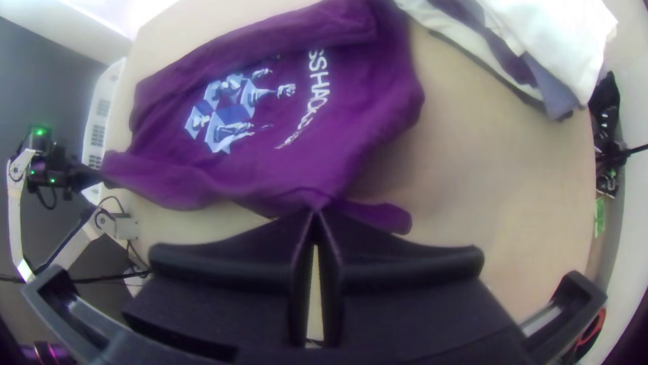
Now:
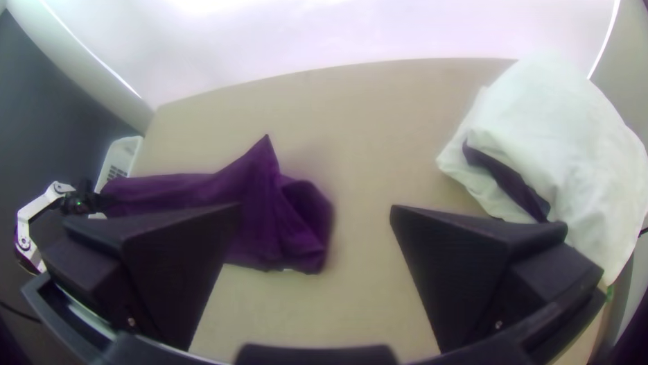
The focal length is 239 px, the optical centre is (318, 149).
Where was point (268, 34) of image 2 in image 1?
out of view
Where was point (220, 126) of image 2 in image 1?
[194, 18]
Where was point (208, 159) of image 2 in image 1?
[184, 44]
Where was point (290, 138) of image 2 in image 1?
[251, 7]
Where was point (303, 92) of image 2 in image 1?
out of view
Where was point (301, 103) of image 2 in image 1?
out of view
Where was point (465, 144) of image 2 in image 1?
out of view
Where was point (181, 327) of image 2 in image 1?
on the gripper
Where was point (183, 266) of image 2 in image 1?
on the gripper
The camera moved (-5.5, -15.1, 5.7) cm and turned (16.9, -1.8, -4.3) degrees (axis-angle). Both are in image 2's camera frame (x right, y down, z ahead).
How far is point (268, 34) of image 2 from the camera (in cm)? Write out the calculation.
Match in image 1: out of view, so can't triangulate
Depth by eye ≈ 54.8 cm
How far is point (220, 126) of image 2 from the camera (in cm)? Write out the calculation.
Match in image 1: (194, 18)
Lens distortion: too large to triangulate
Depth by eye ≈ 52.6 cm
